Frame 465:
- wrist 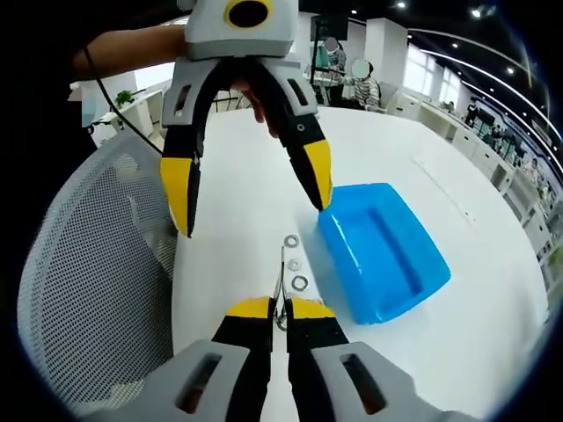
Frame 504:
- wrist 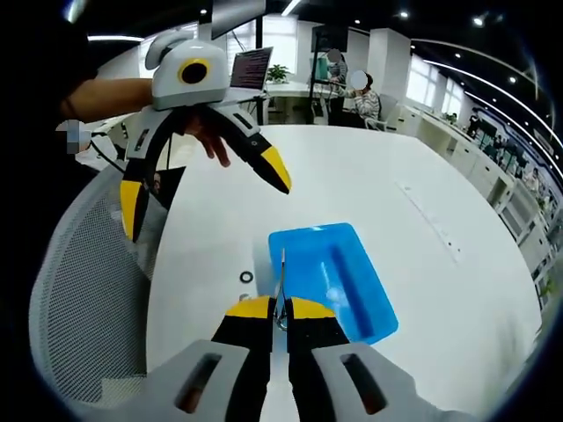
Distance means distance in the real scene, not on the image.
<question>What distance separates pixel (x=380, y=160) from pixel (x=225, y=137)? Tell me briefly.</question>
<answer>Looks like 537 millimetres.</answer>
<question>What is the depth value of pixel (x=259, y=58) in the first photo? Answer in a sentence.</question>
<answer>The depth is 102 millimetres.</answer>
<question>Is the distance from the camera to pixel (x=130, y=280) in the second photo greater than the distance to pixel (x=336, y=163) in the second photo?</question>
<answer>No</answer>
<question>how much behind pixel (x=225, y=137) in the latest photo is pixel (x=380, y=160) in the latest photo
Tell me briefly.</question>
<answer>About 358 millimetres further away.</answer>
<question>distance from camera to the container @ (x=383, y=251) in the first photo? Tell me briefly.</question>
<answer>Roughly 224 millimetres from the viewpoint.</answer>
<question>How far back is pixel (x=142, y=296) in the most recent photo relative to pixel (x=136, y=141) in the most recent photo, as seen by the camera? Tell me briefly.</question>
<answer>108 millimetres more distance.</answer>
